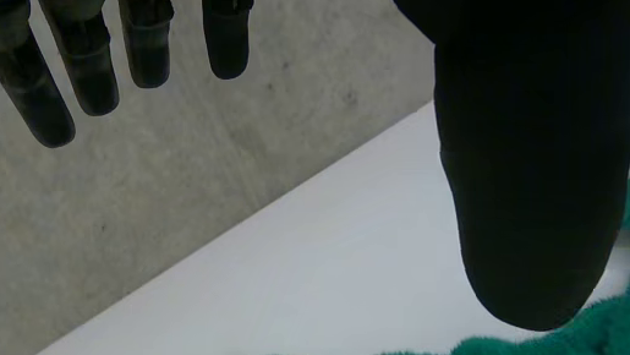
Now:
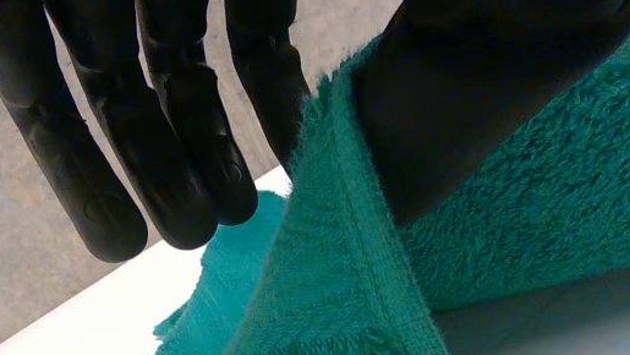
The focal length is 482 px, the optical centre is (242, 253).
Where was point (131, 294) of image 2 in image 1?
[125, 348]
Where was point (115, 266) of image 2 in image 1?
[104, 306]
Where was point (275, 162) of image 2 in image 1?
[264, 201]
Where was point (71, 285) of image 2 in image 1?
[59, 327]
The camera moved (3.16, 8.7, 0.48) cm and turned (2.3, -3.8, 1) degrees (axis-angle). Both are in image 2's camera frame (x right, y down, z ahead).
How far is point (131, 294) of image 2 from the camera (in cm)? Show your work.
In image 1: (125, 348)
Lens distortion: small
Without the rotation = (125, 348) rotated by (-2.3, 3.8, -1) degrees = (159, 369)
Shift in y = 369 - 294 = 75 px
Pixels from centre = 369 - 253 = 116 px
Depth = (focal length · move down - pixels from centre · move ahead) / shift = (482 · 8.7 - 116 · 0.48) / 75 = (4193.4 - 55.68) / 75 = 4137.72 / 75 = 55.2 cm
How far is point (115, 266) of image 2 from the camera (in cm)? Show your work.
In image 1: (104, 306)
Lens distortion: small
Without the rotation = (104, 306) rotated by (-2.3, 3.8, -1) degrees = (138, 327)
Shift in y = 327 - 266 = 61 px
Pixels from centre = 327 - 253 = 74 px
Depth = (focal length · move down - pixels from centre · move ahead) / shift = (482 · 8.7 - 74 · 0.48) / 61 = (4193.4 - 35.52) / 61 = 4157.88 / 61 = 68.2 cm
